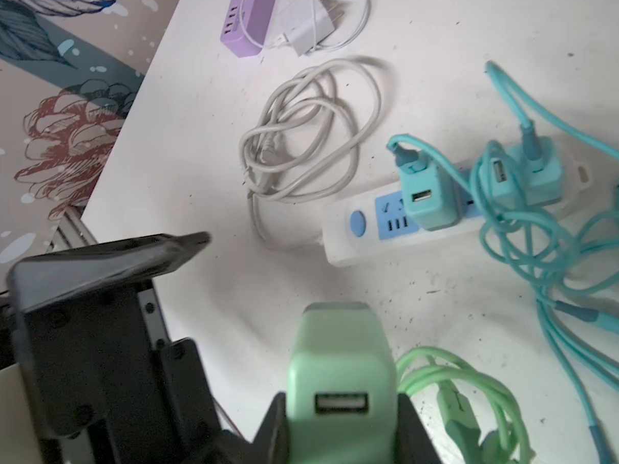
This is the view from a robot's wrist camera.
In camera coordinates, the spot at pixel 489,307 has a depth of 240 mm.
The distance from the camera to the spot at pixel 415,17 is 320 mm.
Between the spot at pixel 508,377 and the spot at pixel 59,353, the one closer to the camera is the spot at pixel 59,353.
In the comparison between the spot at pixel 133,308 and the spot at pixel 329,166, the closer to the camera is the spot at pixel 133,308.
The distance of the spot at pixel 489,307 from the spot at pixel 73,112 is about 717 mm.
